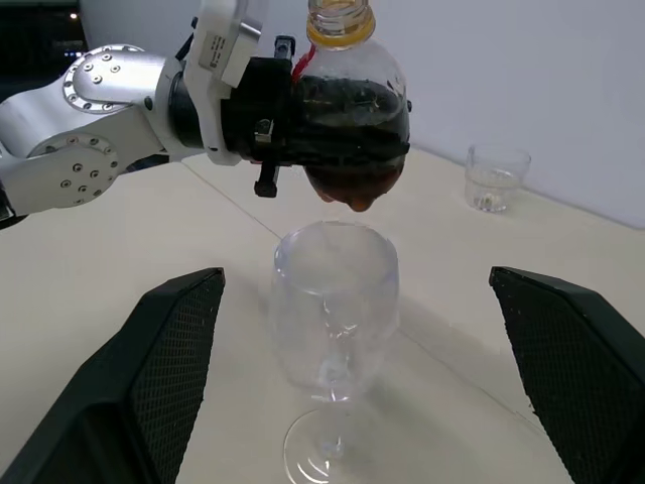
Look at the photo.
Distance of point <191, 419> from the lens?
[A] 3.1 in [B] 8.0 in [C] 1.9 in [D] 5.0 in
[A]
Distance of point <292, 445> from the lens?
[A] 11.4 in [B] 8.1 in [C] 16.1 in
[A]
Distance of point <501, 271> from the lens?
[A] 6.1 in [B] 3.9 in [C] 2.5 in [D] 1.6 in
[B]
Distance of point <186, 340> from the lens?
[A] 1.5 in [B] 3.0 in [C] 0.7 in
[B]
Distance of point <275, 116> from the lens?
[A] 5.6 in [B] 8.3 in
[B]
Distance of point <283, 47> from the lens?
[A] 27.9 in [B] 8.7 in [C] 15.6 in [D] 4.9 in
[B]
